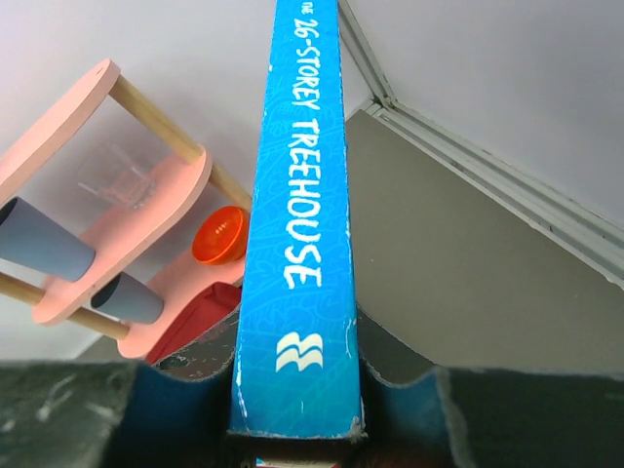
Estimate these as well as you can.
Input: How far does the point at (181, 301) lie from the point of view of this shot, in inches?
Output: Close to 27.4 inches.
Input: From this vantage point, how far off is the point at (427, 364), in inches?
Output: Maybe 3.0 inches.
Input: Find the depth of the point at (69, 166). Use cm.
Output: That's 66.3 centimeters.
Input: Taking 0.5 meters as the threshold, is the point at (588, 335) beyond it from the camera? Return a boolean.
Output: False
